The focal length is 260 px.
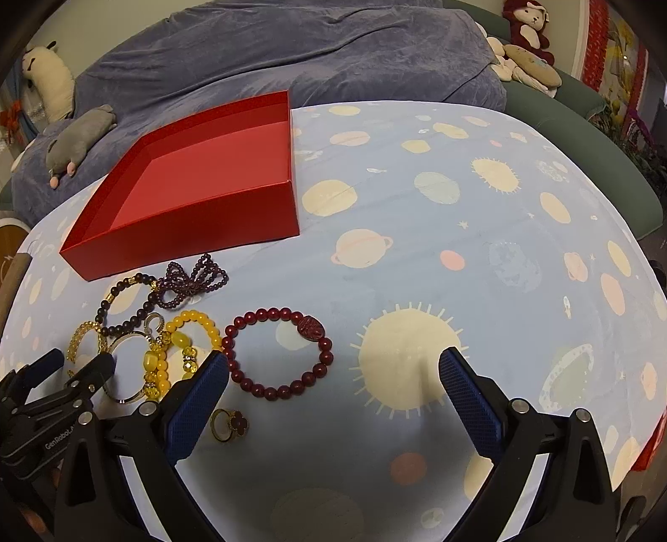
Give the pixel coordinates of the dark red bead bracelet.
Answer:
[279, 351]

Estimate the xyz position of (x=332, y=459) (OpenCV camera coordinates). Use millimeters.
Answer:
(-1, 96, 108)

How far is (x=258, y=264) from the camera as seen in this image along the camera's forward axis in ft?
0.59

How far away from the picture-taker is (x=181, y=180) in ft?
0.86

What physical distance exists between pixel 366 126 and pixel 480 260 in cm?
23.4

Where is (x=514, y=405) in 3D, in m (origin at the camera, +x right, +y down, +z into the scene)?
(0.059, 0.043, 0.061)

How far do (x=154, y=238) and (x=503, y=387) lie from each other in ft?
0.85

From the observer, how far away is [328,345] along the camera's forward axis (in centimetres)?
14.2

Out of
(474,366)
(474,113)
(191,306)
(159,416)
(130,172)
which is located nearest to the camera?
(159,416)

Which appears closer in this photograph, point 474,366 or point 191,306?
point 474,366

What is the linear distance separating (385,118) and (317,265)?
0.891 feet

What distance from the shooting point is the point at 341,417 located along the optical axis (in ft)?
0.40

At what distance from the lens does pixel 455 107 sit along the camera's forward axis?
373 mm

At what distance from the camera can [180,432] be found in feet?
0.20

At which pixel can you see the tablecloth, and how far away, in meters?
(480, 259), 0.174 meters

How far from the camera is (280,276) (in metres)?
0.17

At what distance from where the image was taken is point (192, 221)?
0.16m

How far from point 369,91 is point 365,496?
3.034 feet

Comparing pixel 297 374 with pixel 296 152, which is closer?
pixel 297 374
